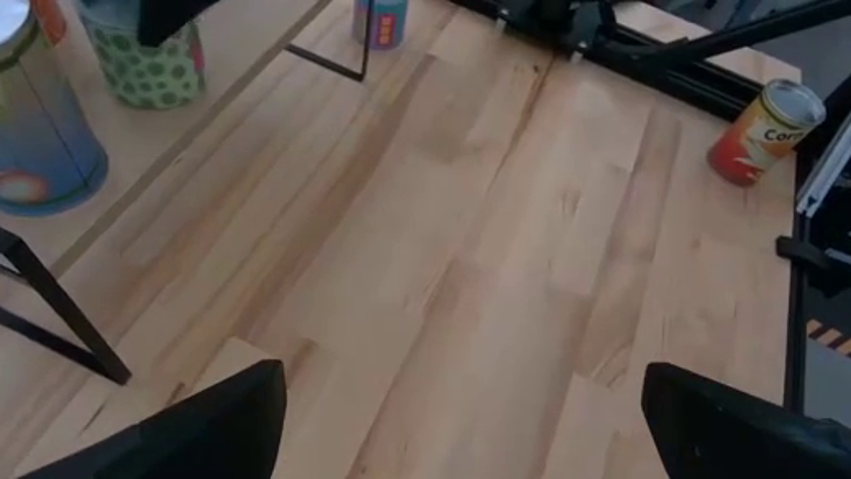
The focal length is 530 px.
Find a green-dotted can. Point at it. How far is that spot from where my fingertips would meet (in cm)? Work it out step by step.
Where the fingertips would meet: pixel (474, 390), depth ~ 11.0 cm
Green-dotted can: pixel (153, 76), depth ~ 31.9 cm
Forward = object depth - fingertip depth = 31.9 - 11.0 = 20.9 cm
Right of the fingertips ~ -17.5 cm
Down from the fingertips ~ -15.3 cm
Distance = sqrt(forward**2 + right**2 + down**2) = sqrt(20.9**2 + (-17.5)**2 + (-15.3)**2) = 31.3 cm
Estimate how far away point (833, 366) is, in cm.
164.5
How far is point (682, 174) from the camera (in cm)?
62.0
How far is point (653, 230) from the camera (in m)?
0.570
